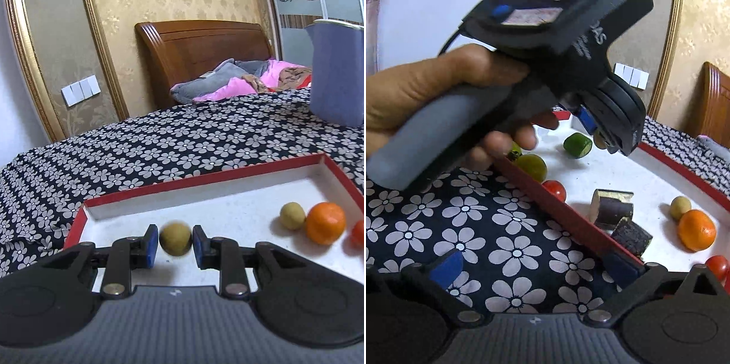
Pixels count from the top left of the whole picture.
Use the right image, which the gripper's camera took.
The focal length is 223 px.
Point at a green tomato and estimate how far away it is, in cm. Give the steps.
Location: (532, 166)
Opposite edges: (521, 156), (546, 175)
Size in the image = √((546 − 521)² + (175 − 156)²) = 31 px
Actual size ≈ 3.3 cm
Distance from the camera = focal length × actual size ÷ size in the image = 223 × 3.3 ÷ 31 = 23.7 cm
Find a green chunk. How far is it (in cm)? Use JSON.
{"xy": [577, 145], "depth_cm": 28.3}
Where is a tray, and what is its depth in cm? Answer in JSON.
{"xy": [566, 220], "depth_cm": 18.0}
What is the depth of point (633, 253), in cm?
14.6
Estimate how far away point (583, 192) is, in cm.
23.7
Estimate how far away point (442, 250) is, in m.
0.152
